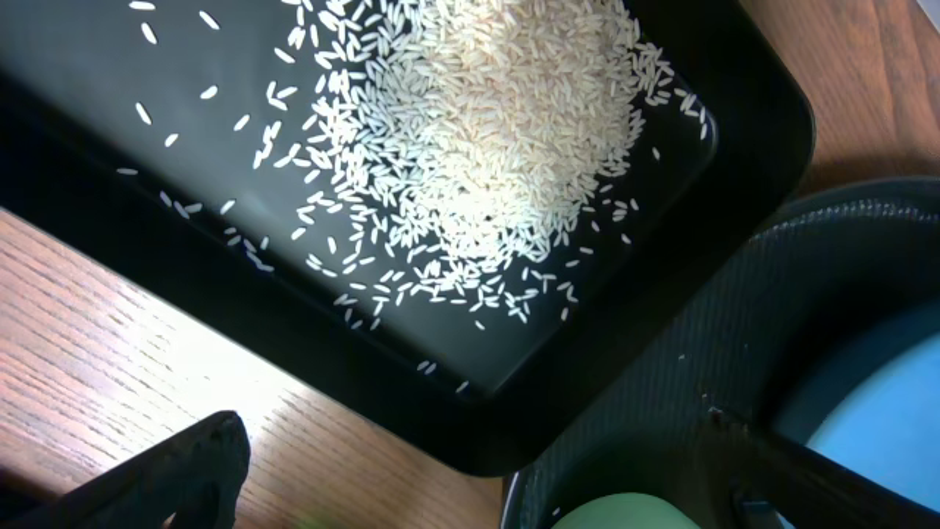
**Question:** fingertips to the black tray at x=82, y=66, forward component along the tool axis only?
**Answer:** 96 mm

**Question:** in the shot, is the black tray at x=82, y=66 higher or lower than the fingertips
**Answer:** higher

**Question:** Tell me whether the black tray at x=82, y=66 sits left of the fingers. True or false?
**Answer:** true

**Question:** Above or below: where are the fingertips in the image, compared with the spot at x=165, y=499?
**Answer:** above

